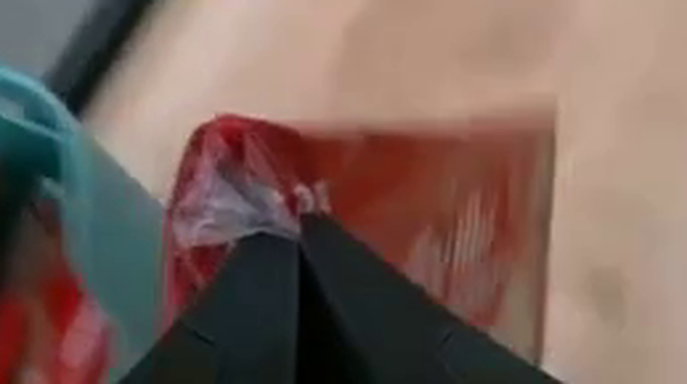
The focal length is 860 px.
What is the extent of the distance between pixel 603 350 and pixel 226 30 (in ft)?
0.698

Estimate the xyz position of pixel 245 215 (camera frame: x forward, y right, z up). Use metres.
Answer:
(0.107, -0.012, -0.003)

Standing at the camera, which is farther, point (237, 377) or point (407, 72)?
point (407, 72)

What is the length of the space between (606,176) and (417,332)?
225 millimetres

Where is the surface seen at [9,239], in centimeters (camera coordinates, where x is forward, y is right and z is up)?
(30.1, -12.1, -1.8)

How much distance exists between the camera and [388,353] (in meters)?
0.071

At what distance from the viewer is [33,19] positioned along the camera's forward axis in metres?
1.957

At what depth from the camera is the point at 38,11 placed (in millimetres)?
1961

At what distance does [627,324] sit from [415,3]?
0.486 ft

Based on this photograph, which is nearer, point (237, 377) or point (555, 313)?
point (237, 377)

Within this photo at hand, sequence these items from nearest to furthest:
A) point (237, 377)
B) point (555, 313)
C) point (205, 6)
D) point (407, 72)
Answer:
point (237, 377), point (555, 313), point (407, 72), point (205, 6)

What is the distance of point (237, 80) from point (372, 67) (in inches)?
2.53

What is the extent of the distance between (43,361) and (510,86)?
183mm

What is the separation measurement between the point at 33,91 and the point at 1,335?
0.084 m

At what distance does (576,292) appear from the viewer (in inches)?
10.86

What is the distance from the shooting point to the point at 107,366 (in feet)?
0.787

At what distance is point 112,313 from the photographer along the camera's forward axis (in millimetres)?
229

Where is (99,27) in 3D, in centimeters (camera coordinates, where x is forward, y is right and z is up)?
(40.2, -11.9, 8.0)

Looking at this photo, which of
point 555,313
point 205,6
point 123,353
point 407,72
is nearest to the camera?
point 123,353

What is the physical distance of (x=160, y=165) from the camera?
1.214ft

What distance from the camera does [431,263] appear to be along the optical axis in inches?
5.16

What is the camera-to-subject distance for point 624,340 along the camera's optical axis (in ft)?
0.869

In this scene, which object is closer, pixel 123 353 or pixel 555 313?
pixel 123 353
